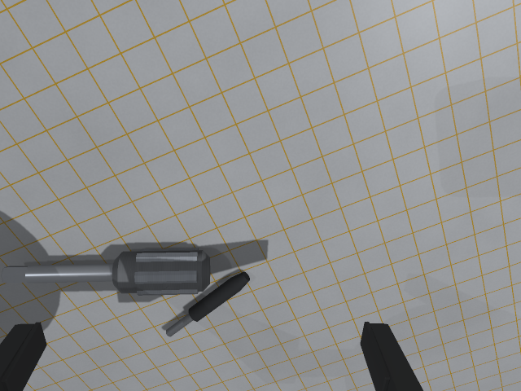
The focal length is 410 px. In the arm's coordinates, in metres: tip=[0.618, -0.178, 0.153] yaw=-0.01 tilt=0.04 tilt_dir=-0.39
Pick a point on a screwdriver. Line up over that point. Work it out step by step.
Screwdriver: pixel (129, 272)
Spot straight below the gripper: (210, 236)
Gap right in the image ≈ -0.033 m
Gap up in the image ≈ -0.006 m
Image right, in the arm's axes = (cos(yaw), sin(yaw)) = (cos(-0.01), sin(-0.01)) = (1.000, -0.010)
Image up, in the arm's axes = (-sin(yaw), cos(yaw)) = (0.010, 1.000)
Move = gap right × image right + gap up × image up = -0.033 × (1.000, -0.010) + (-0.006) × (0.010, 1.000) = (-0.033, -0.006) m
Target = tip + move = (0.618, -0.178) + (-0.033, -0.006) = (0.585, -0.184) m
Length of the move = √((-0.033)² + (-0.006)²) = 0.034 m
Lined up already (within 0.02 m)? 0.034 ≥ 0.02, so no
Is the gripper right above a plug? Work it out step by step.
Plug: pixel (211, 301)
Spot straight below the gripper: (210, 236)
Gap right in the image ≈ -0.001 m
Gap up in the image ≈ -0.032 m
Image right, in the arm's axes = (cos(yaw), sin(yaw)) = (cos(-0.01), sin(-0.01)) = (1.000, -0.010)
Image up, in the arm's axes = (-sin(yaw), cos(yaw)) = (0.010, 1.000)
Move = gap right × image right + gap up × image up = -0.001 × (1.000, -0.010) + (-0.032) × (0.010, 1.000) = (-0.001, -0.032) m
Target = tip + move = (0.618, -0.178) + (-0.001, -0.032) = (0.617, -0.210) m
Length of the move = √((-0.001)² + (-0.032)²) = 0.032 m
Lined up (within 0.02 m)? 0.032 ≥ 0.02, so no
